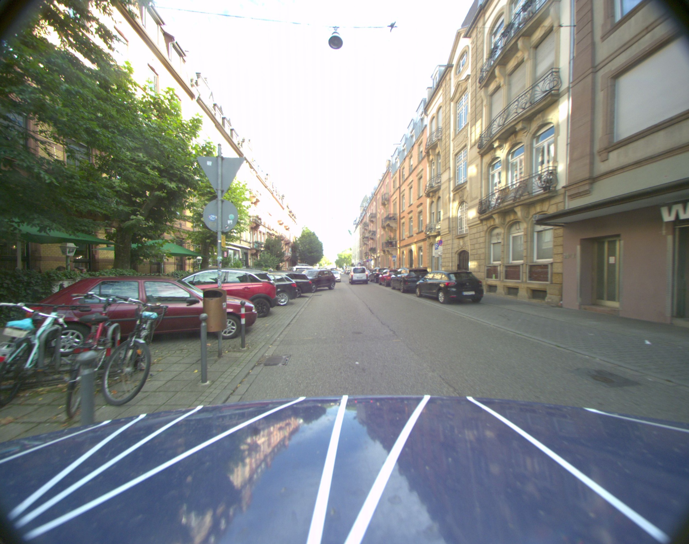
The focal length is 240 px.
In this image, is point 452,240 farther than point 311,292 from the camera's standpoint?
Yes

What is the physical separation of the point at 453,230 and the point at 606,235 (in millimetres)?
9835

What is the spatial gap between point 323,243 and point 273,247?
41.2 meters

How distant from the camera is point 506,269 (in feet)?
38.5

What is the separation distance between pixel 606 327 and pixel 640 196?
327cm

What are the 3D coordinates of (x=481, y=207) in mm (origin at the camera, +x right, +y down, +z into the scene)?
(7239, -3575, 12947)

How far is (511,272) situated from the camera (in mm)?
11422

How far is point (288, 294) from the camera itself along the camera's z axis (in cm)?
1049

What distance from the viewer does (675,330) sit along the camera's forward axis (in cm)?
577

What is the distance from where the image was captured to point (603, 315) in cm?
735

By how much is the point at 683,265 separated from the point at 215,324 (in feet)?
33.9

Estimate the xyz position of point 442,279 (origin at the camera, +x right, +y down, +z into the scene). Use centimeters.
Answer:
(414, 23, 1041)

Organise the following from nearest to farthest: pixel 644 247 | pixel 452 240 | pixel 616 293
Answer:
pixel 644 247 → pixel 616 293 → pixel 452 240

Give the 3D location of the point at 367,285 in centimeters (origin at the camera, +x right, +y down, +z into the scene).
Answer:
(212, 104, 2377)

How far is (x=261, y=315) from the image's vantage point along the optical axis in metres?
7.80

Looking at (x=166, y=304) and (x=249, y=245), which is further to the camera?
(x=249, y=245)

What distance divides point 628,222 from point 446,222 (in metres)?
11.0

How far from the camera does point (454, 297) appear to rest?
975 centimetres

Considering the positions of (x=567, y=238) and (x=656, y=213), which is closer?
(x=656, y=213)

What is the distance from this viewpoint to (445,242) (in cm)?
1800

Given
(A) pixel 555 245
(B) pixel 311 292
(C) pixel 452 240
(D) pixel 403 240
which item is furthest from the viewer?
(D) pixel 403 240

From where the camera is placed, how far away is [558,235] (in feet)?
29.2

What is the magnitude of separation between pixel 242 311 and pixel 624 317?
10281 mm
